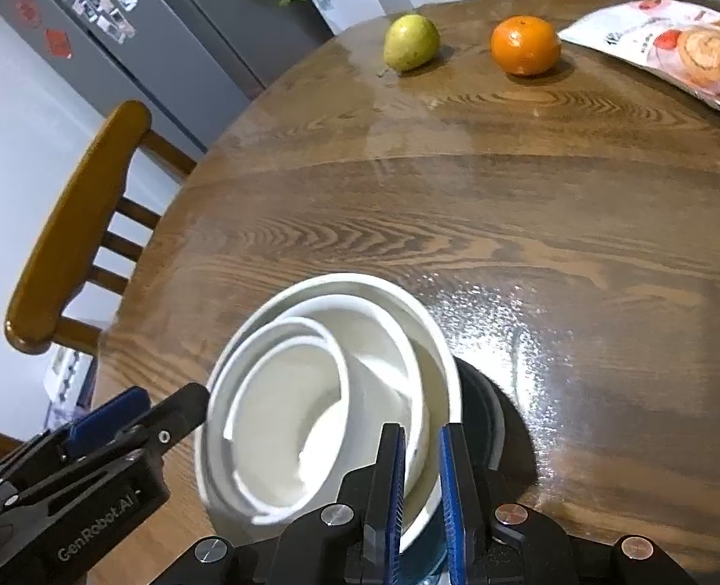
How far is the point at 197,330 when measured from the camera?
350 millimetres

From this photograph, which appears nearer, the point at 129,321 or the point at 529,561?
the point at 529,561

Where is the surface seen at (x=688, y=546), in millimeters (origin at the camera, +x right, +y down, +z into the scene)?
(144, 113, 113)

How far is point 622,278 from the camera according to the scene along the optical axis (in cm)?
19.2

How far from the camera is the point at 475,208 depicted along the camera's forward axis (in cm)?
26.3

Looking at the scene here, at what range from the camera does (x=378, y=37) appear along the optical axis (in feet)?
1.584

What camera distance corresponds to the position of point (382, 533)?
2.64 inches

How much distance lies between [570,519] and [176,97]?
1.499 m

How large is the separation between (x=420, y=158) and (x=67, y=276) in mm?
492

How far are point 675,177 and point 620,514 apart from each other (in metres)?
0.207

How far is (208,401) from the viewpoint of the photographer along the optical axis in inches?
7.05

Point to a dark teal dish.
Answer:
[486, 407]

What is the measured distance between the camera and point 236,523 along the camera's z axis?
6.01 inches

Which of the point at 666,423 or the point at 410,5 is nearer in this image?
the point at 666,423

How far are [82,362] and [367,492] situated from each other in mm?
1685

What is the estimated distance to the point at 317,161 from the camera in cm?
38.0

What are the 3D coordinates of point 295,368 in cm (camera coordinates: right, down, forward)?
(-3.0, 3.5, 18.8)

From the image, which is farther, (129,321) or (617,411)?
(129,321)
